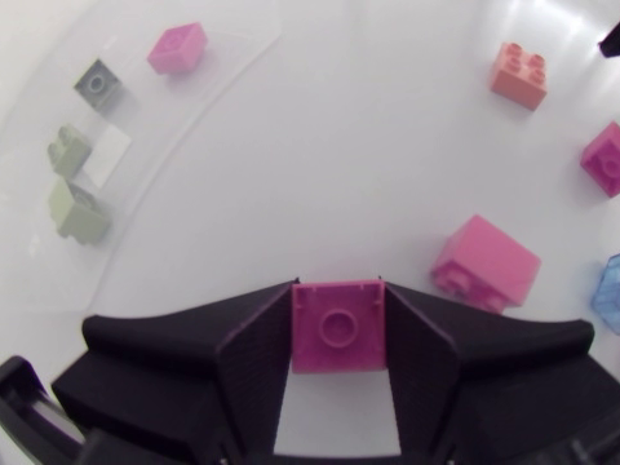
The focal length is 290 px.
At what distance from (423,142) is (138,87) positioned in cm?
20.8

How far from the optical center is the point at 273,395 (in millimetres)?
75

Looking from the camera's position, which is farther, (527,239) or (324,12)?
(324,12)

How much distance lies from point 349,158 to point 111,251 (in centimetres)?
14.4

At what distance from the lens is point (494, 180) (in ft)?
0.39

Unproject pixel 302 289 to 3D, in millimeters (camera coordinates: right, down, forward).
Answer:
(-3, 19, 98)

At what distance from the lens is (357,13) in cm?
16.3

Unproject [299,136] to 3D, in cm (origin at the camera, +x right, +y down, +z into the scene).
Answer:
(-0.6, -4.8, 14.1)

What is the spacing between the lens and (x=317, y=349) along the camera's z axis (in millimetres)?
95

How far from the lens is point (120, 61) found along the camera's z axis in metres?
0.20

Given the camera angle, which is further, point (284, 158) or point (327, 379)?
point (284, 158)

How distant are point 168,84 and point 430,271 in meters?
0.20

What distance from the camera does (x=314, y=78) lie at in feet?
0.49

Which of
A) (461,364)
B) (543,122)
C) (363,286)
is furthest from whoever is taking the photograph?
(543,122)

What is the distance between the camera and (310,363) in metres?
0.09

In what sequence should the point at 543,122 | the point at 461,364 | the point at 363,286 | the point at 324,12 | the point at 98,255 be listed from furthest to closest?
the point at 324,12
the point at 98,255
the point at 543,122
the point at 363,286
the point at 461,364

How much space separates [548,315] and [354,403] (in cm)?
9.6

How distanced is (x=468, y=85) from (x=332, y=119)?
83mm

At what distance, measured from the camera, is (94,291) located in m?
0.14

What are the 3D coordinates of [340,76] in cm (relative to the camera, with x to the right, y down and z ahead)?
(1.6, -8.8, 14.8)

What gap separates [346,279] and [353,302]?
24mm

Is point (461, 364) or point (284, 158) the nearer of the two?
point (461, 364)

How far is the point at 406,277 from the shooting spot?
11.6cm
